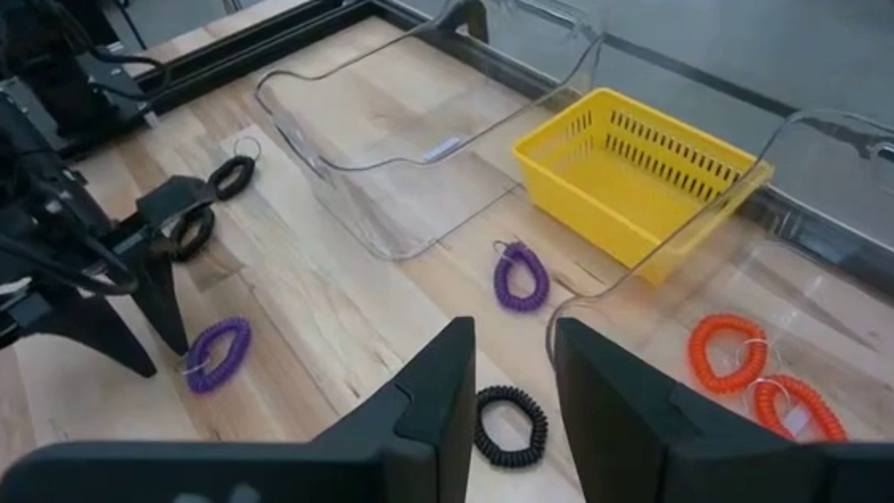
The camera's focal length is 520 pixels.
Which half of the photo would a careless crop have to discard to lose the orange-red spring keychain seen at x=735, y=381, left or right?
right
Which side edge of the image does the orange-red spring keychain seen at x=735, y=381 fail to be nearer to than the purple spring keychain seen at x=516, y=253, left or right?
left
